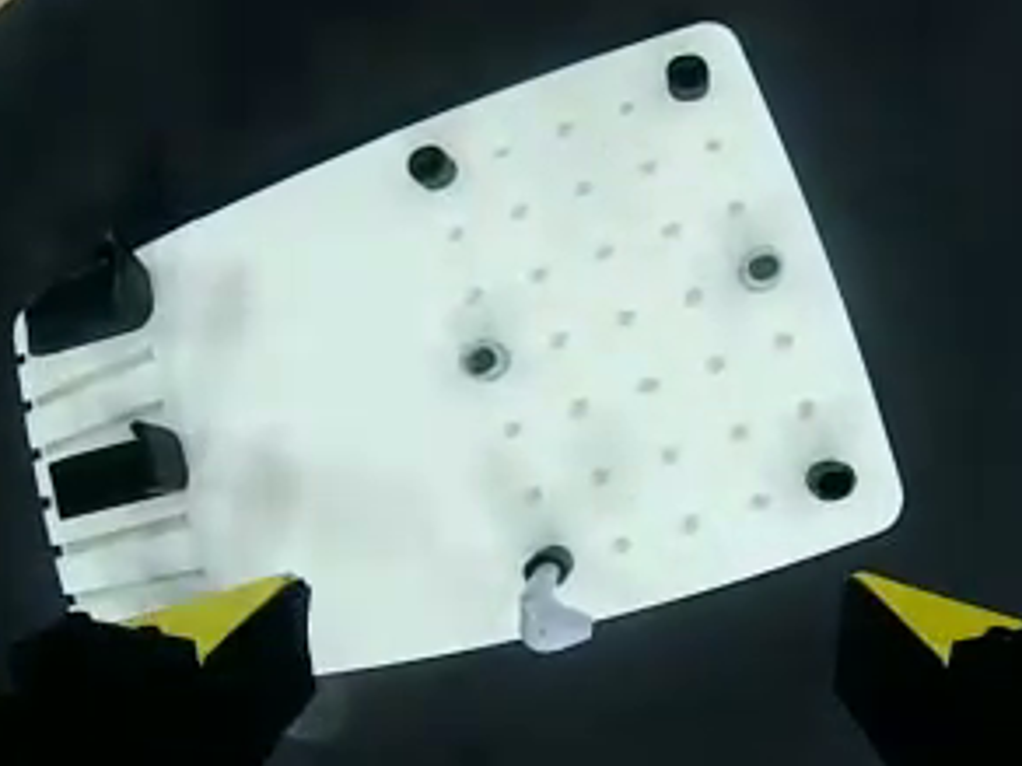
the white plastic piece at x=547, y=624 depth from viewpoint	16.8 centimeters
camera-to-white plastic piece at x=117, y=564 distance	21.9 centimeters
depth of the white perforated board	20.6 centimeters
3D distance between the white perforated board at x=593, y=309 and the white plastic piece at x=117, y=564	19.8 centimeters
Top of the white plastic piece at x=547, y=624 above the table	4.0 centimeters
